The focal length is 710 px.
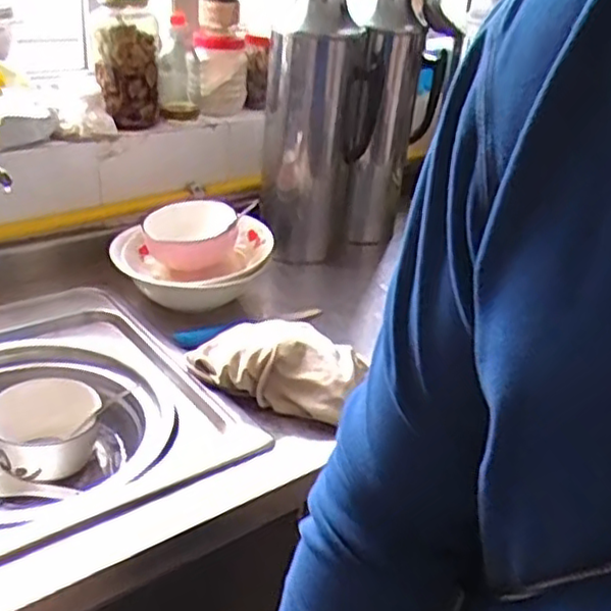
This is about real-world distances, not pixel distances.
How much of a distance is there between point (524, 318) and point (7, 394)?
0.63 m

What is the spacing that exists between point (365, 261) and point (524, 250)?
0.94 metres

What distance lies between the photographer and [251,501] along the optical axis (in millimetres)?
623

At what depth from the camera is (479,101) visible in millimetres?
254

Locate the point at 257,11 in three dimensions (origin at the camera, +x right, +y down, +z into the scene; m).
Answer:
(-0.075, -0.455, 1.113)

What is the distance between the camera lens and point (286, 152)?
1.05 meters

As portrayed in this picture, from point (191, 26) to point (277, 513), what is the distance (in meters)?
0.76

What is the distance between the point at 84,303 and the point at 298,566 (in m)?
0.58

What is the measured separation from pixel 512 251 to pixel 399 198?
975 millimetres

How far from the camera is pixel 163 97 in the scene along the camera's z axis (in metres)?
1.05

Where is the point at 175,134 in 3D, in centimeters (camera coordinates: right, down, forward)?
(-19.0, -25.1, 104.6)

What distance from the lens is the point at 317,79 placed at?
3.168 feet

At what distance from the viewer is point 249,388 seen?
0.72m

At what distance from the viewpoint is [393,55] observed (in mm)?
1048

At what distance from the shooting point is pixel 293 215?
106.4 cm

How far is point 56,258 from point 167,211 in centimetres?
18.0

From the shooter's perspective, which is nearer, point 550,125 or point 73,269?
point 550,125

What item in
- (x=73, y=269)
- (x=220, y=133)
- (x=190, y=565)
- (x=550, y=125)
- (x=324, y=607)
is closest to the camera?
(x=550, y=125)

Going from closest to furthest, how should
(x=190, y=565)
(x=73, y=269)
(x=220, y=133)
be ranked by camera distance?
(x=190, y=565) < (x=73, y=269) < (x=220, y=133)

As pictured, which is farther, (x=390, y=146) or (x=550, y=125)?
(x=390, y=146)

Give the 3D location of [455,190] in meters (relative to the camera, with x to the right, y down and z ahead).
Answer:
(0.054, -0.041, 0.260)

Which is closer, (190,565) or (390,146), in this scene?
(190,565)

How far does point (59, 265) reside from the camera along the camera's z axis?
3.163 feet
